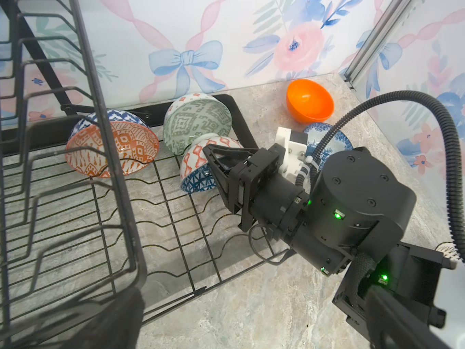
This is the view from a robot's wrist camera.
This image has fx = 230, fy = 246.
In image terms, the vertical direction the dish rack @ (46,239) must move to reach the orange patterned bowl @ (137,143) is up.
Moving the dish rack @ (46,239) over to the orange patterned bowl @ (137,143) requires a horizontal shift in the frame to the right.
